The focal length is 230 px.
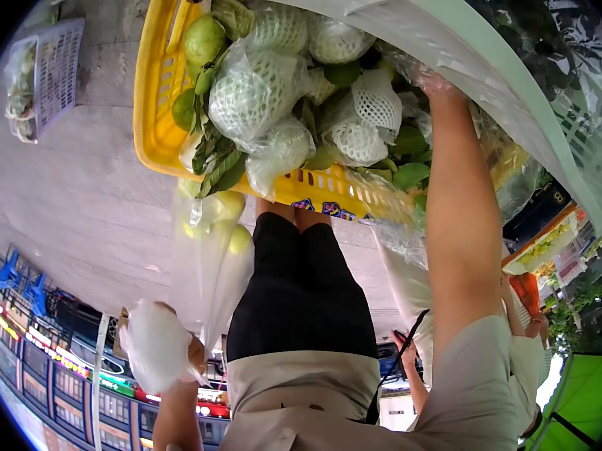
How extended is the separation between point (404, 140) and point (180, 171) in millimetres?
390

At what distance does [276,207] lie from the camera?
62.1 cm

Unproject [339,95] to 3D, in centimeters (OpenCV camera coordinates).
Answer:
(6.0, -21.6, 33.7)

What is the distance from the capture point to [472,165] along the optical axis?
22.9cm

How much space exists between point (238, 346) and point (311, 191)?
35.5 centimetres

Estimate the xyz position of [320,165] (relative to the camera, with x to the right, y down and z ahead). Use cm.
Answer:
(3.1, -9.7, 36.7)

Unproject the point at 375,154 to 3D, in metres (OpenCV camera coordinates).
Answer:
(0.113, -0.109, 0.332)

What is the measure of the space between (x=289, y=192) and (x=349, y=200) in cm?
10.8

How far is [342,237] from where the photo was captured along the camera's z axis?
4.537 feet

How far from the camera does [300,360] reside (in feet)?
1.28

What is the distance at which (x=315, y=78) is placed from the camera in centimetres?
30.3

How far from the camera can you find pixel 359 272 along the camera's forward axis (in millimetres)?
1636

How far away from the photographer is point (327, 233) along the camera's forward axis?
0.67 metres

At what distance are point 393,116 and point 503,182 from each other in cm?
25.0

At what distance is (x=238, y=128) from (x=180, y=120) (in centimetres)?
15.3

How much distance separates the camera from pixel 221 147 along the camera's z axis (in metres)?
0.27

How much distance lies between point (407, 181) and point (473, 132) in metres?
0.18

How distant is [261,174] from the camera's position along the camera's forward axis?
30.3 cm
